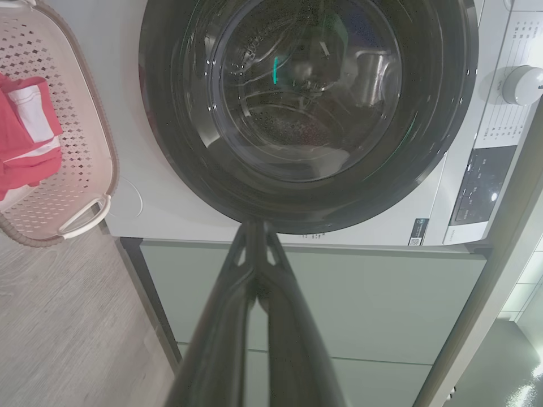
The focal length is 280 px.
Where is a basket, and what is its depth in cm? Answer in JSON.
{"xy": [89, 130], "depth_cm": 49.3}
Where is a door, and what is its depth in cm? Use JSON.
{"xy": [434, 113], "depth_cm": 41.5}
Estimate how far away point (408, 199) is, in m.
0.528
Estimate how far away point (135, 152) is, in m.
0.554
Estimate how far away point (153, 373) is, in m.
0.951
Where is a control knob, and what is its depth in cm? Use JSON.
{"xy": [524, 85], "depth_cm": 39.9}
